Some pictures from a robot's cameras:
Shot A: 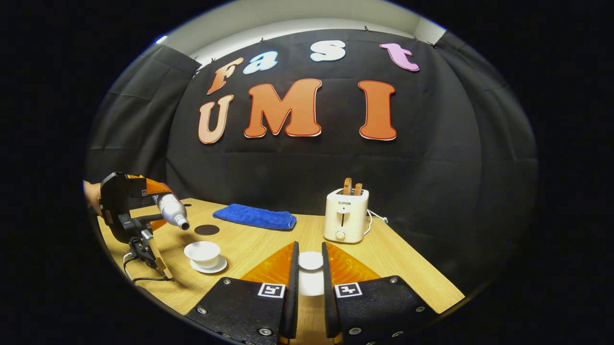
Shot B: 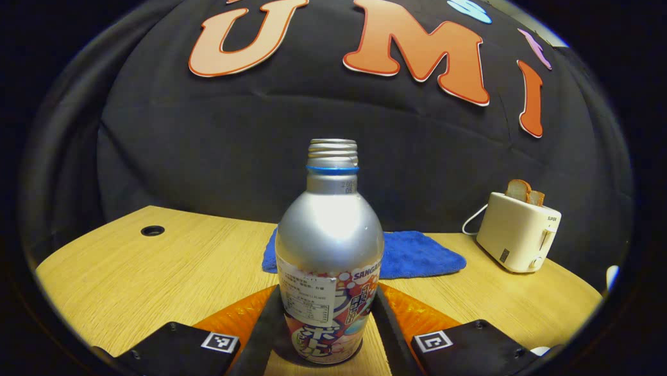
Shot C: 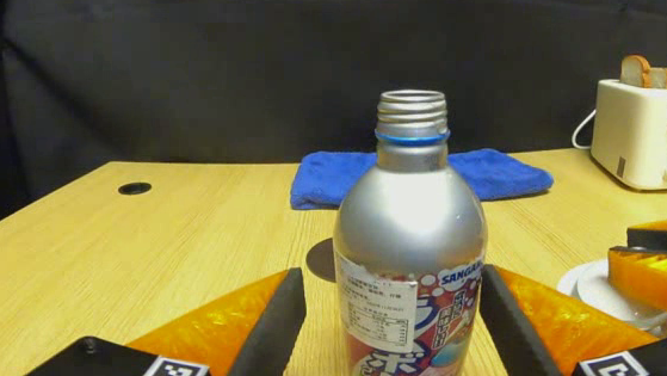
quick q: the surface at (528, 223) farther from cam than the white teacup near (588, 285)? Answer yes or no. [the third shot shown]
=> Yes
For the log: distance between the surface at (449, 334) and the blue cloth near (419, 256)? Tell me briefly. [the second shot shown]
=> 191 mm or so.
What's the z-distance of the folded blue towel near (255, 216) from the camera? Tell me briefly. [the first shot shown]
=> Maybe 557 mm.
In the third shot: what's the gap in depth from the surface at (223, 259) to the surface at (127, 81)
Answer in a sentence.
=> The surface at (127, 81) sits 143 mm further back.
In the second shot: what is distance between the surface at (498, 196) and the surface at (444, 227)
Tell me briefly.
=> Around 133 mm, point to point.
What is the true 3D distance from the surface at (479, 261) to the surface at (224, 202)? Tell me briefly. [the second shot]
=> roughly 430 mm
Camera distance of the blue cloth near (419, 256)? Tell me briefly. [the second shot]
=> 234 mm from the camera.
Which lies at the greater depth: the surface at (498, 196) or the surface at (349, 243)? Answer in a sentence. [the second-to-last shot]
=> The surface at (498, 196) is more distant.
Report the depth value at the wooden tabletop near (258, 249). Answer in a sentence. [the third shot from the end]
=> I'd say 355 mm.
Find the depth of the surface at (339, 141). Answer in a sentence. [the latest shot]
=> The surface at (339, 141) sits about 437 mm away.
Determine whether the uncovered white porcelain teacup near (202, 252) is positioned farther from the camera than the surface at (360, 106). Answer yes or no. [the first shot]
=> No
